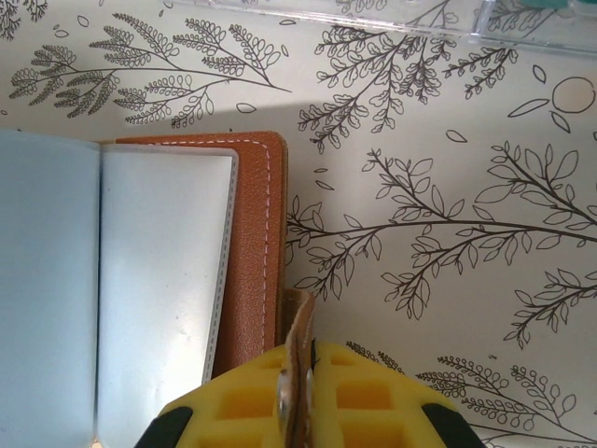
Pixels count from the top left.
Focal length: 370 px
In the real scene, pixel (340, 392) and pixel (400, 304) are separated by 4.0 centimeters, point to point.
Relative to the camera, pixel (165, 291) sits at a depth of 9.8 centimeters.
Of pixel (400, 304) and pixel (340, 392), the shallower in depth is pixel (340, 392).
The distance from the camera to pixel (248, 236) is 9.1 centimeters.
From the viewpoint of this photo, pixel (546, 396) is 9.4 centimeters away.
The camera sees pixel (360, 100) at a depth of 10.2 centimeters.
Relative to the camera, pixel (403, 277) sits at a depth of 10.2 centimeters.
